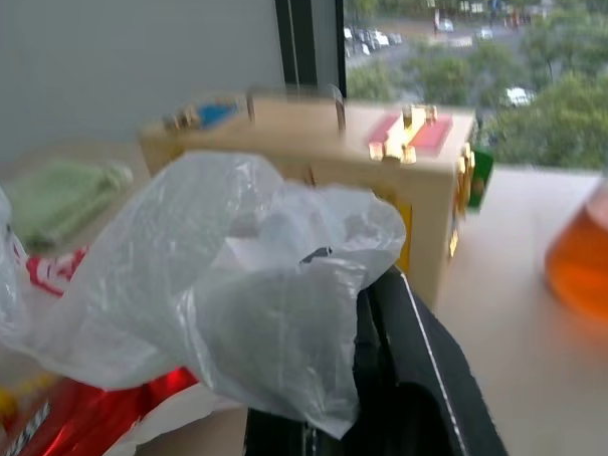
### How much distance separates the camera from the spot at pixel (297, 237)? Roughly is fine. Spell it out.
eighty-nine millimetres

### Let me know the depth of the spot at pixel (420, 218). Roughly is fine. Spell it out.
two hundred sixty-four millimetres

### For this photo, is the spot at pixel (466, 134) or the spot at pixel (69, 214) closer to the camera?
the spot at pixel (466, 134)

### Where along the depth axis is the spot at pixel (259, 217), counting from the camera? Roughly is fine. Spell it out.
ninety-six millimetres

### What depth would a depth sensor at the camera report for the spot at pixel (433, 193)? Roughly is fine. Spell it out.
two hundred fifty-four millimetres

### Estimate how far from the lens the spot at pixel (314, 31) is. Roughly is fine. Spell it out.
six hundred eighty-five millimetres

